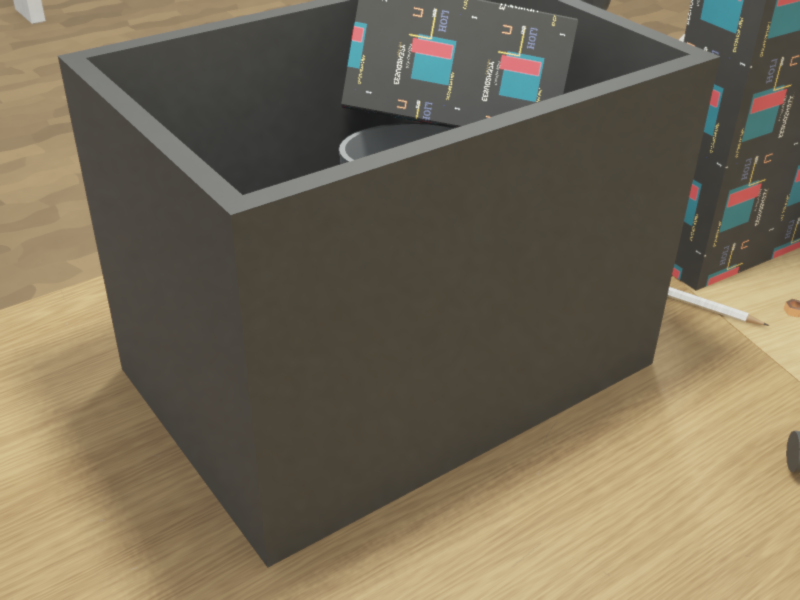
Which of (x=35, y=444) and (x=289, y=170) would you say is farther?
(x=289, y=170)

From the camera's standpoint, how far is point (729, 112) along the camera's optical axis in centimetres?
64.5

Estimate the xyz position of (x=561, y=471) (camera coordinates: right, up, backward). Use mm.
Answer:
(97, -103, -574)

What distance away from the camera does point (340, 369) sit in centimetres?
46.9

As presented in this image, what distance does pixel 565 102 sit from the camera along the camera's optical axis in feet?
1.559

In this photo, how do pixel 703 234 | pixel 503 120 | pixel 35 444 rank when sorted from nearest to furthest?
pixel 503 120 < pixel 35 444 < pixel 703 234

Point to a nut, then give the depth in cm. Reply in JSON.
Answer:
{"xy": [792, 307], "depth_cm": 69.9}

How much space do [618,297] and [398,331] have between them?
0.568 ft

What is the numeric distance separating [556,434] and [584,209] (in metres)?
0.154

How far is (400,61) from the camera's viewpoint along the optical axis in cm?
53.9

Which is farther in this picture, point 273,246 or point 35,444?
point 35,444

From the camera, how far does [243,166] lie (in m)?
0.607

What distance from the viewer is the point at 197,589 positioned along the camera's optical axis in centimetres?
50.2

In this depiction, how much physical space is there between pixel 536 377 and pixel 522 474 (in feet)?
0.192

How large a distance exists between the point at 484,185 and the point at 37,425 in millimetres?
328

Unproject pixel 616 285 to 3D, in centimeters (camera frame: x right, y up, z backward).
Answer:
(13.1, 0.9, -58.0)

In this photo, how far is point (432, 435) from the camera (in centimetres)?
54.3

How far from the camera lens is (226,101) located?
577 millimetres
